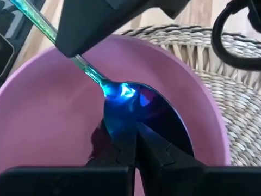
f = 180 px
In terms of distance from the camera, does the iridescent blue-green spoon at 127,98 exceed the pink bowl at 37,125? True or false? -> false
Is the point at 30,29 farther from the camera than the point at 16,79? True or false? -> true
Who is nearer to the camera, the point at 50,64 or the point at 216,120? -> I'd say the point at 216,120.
